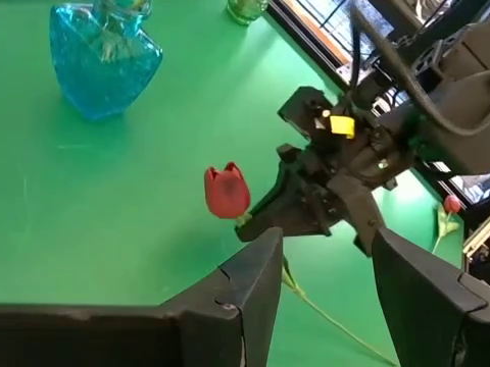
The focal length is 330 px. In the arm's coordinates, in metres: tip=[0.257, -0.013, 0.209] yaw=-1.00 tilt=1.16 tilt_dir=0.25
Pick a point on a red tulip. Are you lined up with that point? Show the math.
Red tulip: pixel (227, 189)
Spot straight below the gripper: below the image
Offset right in the image ≈ 0.018 m
Offset up in the image ≈ 0.120 m
Image right, in the arm's axes = (cos(yaw), sin(yaw)) = (cos(-1.00), sin(-1.00)) = (0.540, -0.841)
Image up, in the arm's axes = (-sin(yaw), cos(yaw)) = (0.841, 0.540)
Move = offset right × image right + offset up × image up = 0.018 × (0.540, -0.841) + 0.120 × (0.841, 0.540) = (0.111, 0.050) m
New position = tip + move = (0.257, -0.013) + (0.111, 0.050) = (0.368, 0.037) m
Length of the move = √(0.111² + 0.050²) = 0.122 m
Lined up (within 0.02 m)? 0.122 ≥ 0.02, so no
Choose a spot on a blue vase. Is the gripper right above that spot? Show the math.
Blue vase: pixel (106, 56)
Spot straight below the gripper: below the image
Offset right in the image ≈ -0.108 m
Offset up in the image ≈ 0.210 m
Image right, in the arm's axes = (cos(yaw), sin(yaw)) = (cos(-1.00), sin(-1.00)) = (0.540, -0.841)
Image up, in the arm's axes = (-sin(yaw), cos(yaw)) = (0.841, 0.540)
Move = offset right × image right + offset up × image up = -0.108 × (0.540, -0.841) + 0.210 × (0.841, 0.540) = (0.118, 0.204) m
New position = tip + move = (0.257, -0.013) + (0.118, 0.204) = (0.375, 0.191) m
Length of the move = √(0.118² + 0.204²) = 0.236 m
Lined up (within 0.02 m)? 0.236 ≥ 0.02, so no
